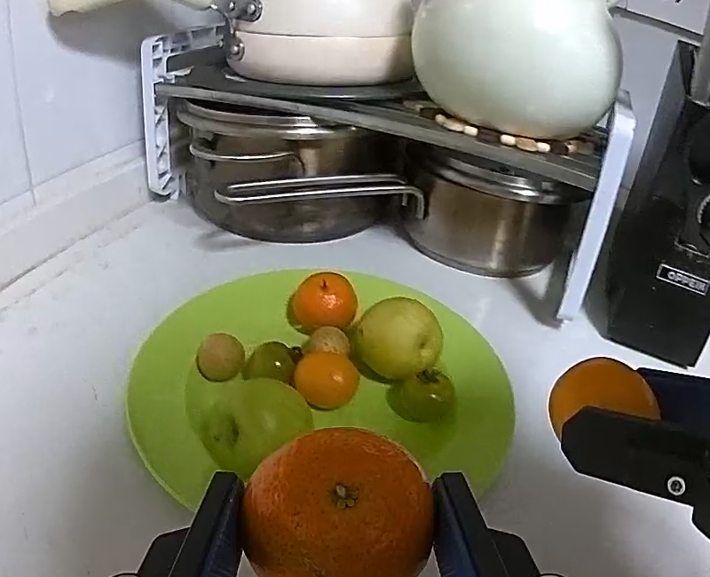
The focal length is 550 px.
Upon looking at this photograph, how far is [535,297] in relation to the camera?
17.00 inches

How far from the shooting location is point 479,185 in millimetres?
401

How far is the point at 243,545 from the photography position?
104 millimetres

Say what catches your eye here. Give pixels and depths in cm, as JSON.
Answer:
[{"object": "white ceramic pot", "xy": [517, 51], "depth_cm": 31.2}, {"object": "green plate", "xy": [460, 438], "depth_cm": 28.3}, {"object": "black knife block", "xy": [695, 242], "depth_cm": 33.7}]

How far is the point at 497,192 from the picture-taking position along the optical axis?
0.397 meters

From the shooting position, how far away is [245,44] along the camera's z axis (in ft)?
1.339

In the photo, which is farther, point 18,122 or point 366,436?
point 18,122

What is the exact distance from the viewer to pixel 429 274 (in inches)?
17.59

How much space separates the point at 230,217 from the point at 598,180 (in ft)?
0.966

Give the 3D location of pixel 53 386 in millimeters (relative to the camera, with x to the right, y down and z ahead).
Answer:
(-188, 57, 300)

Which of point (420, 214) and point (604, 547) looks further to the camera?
point (420, 214)

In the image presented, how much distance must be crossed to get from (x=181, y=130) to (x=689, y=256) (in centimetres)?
44.8

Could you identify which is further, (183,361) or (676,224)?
(676,224)

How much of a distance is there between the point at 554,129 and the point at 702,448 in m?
0.287

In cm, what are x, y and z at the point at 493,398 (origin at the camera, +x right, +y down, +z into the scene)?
(8.0, 6.2, 30.6)

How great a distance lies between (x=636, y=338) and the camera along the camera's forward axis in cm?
38.1

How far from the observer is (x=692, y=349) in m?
0.364

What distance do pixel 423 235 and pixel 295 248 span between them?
0.108 meters
